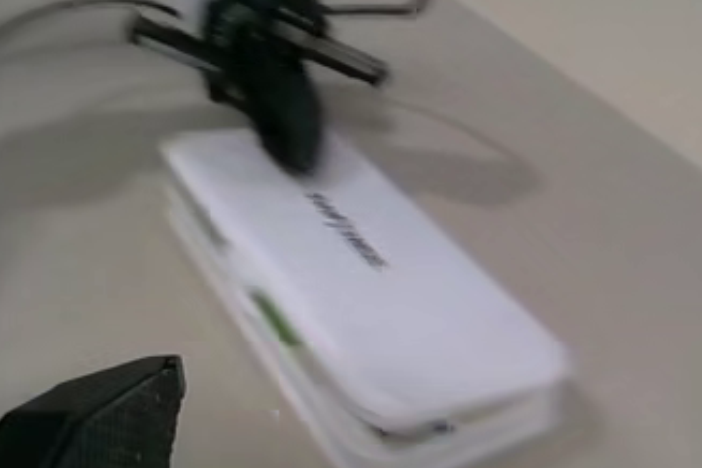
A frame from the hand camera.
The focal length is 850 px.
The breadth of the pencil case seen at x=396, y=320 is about 9.6 centimeters.
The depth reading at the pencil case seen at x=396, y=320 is 30.7 centimeters.
